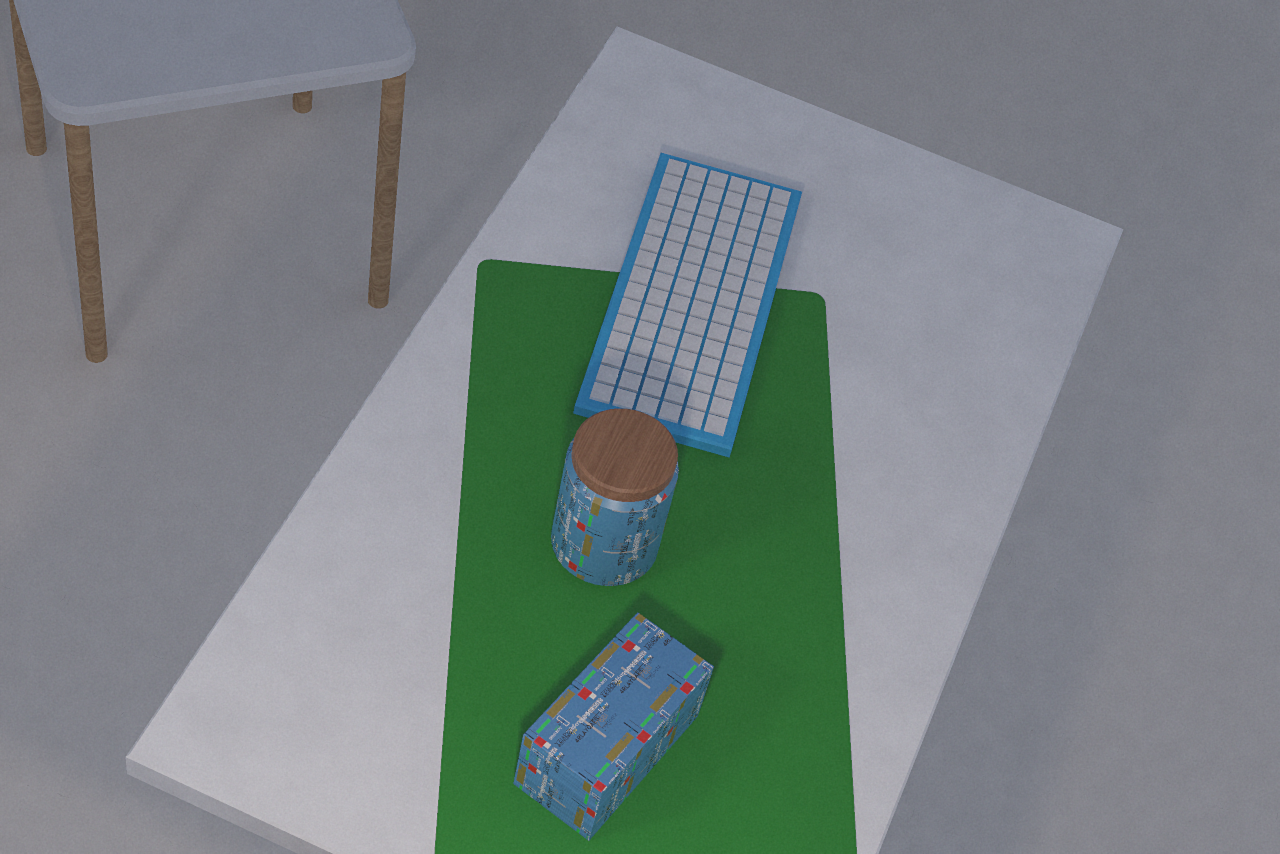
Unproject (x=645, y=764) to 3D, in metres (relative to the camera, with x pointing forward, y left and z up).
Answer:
(1.524, -0.004, -0.238)

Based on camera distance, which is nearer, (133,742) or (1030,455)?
(1030,455)

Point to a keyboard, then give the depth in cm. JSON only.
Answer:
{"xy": [692, 302], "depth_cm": 181.0}

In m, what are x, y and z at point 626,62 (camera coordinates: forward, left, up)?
(1.997, 0.012, 0.336)

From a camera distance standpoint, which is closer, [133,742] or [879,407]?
[879,407]

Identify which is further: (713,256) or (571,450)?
(713,256)

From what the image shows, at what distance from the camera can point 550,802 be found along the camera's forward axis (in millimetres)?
1511

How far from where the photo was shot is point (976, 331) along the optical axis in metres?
1.86

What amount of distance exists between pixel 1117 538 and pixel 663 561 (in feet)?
4.45

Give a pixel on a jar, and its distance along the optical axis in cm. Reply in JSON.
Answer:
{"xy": [614, 497], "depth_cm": 155.1}

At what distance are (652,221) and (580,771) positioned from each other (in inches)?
22.43

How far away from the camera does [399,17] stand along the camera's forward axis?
2612 mm

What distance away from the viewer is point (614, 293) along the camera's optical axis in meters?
1.80

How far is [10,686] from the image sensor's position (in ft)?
8.23

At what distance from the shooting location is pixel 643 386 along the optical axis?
1744 millimetres

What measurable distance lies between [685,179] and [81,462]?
3.723 feet

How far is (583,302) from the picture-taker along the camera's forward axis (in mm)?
1811

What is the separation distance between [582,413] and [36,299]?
53.56 inches

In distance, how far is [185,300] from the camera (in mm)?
2891
